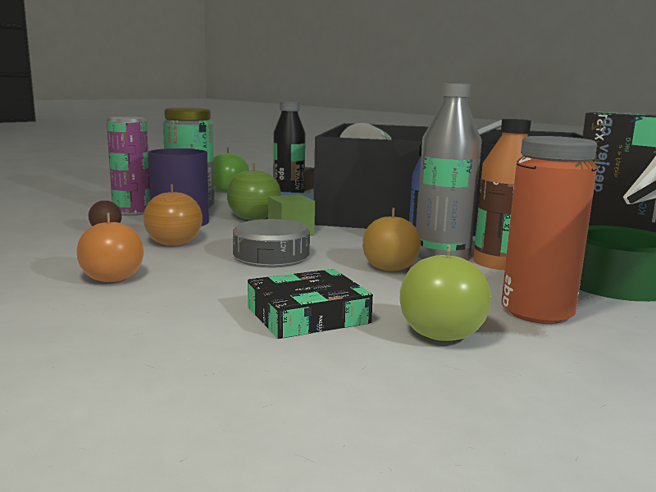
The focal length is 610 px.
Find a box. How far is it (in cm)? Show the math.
Position in the image: (308, 302)
Opposite edges: (250, 310), (373, 295)
Apparent size = sqrt((373 - 250)**2 + (310 - 295)**2) = 124 px
Real size ~ 10.5 cm
Depth = focal length * real size / apparent size = 610 * 10.5 / 124 = 51.7 cm
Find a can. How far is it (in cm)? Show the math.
Position in the image: (271, 243)
Opposite edges: (233, 243), (309, 243)
Apparent size = 309 - 233 = 76 px
Real size ~ 8.2 cm
Depth = focal length * real size / apparent size = 610 * 8.2 / 76 = 65.8 cm
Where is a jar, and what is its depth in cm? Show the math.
Position in the image: (548, 228)
Opposite edges: (539, 322), (559, 137)
Apparent size = sqrt((559 - 539)**2 + (322 - 137)**2) = 186 px
Real size ~ 15.3 cm
Depth = focal length * real size / apparent size = 610 * 15.3 / 186 = 50.2 cm
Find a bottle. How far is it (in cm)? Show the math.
Position in the image: (448, 177)
Opposite edges: (421, 169), (478, 173)
Apparent size = sqrt((478 - 421)**2 + (173 - 169)**2) = 57 px
Real size ~ 6.2 cm
Depth = focal length * real size / apparent size = 610 * 6.2 / 57 = 66.4 cm
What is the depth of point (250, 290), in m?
0.526
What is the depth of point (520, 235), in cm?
51.2
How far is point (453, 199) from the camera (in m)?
0.666
